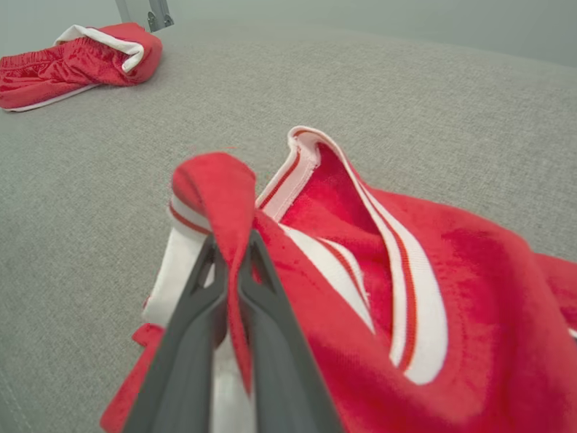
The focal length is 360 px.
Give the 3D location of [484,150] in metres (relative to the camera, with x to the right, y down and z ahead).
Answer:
(0.120, -0.041, 0.247)

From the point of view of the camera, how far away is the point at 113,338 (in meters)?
0.179

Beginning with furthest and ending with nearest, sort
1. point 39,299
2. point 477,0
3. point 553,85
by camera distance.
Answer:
1. point 477,0
2. point 553,85
3. point 39,299

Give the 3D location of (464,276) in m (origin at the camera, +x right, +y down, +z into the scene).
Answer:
(0.071, 0.024, 0.163)

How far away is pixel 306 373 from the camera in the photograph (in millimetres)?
63

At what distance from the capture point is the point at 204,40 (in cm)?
43.6

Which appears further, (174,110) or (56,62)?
(56,62)

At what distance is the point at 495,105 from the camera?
11.23 inches

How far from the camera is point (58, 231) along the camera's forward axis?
0.754 ft

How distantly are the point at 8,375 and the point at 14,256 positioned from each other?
0.087 meters

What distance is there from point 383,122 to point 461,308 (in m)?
0.157

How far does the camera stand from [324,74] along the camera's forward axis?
336 mm

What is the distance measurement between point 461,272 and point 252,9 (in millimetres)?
847

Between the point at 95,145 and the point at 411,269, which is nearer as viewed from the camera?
the point at 411,269

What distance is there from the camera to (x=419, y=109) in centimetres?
28.3

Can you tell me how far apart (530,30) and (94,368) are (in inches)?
28.44

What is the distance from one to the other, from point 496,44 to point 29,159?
69.6 centimetres

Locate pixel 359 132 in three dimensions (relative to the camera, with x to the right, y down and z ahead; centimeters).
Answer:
(4.9, -6.0, 26.7)

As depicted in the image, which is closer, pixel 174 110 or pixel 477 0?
pixel 174 110

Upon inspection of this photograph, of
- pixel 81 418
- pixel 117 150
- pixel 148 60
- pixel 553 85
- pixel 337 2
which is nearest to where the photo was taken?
pixel 81 418

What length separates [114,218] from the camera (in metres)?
0.230

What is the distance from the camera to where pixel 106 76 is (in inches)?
13.89

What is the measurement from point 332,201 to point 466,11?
1.926 ft
